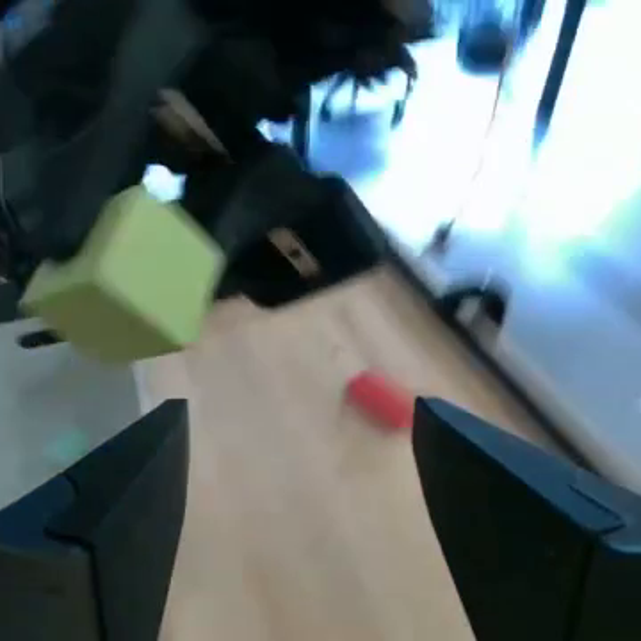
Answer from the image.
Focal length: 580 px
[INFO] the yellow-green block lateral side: left
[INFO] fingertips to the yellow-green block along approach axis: 2.4 cm
